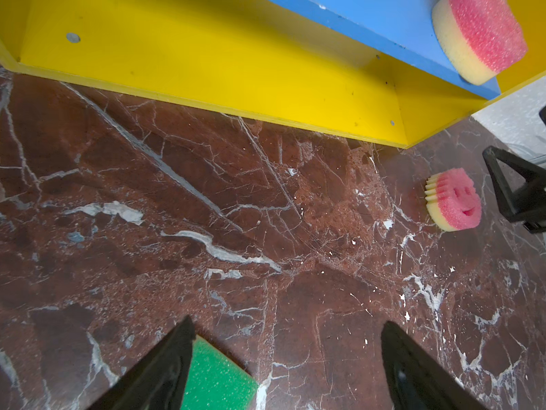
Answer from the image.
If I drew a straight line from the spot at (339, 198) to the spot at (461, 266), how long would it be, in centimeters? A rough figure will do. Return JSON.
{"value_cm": 28}
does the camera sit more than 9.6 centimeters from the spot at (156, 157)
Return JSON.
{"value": true}
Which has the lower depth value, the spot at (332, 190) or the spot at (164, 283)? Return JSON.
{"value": "spot at (164, 283)"}
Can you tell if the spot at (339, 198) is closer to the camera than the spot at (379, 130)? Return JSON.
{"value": true}
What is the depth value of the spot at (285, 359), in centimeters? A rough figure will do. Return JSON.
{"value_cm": 24}
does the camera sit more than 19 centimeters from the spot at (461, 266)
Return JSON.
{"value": true}
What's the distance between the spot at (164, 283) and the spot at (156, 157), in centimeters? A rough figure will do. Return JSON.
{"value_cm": 11}
